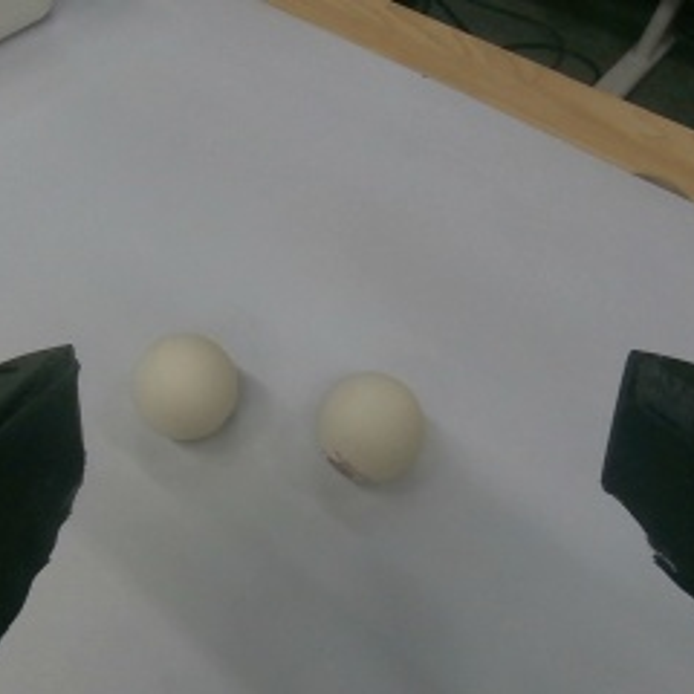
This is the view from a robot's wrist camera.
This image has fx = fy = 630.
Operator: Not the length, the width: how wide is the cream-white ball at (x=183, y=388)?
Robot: 3.8 cm
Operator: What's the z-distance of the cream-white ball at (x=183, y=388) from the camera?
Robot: 22.1 cm
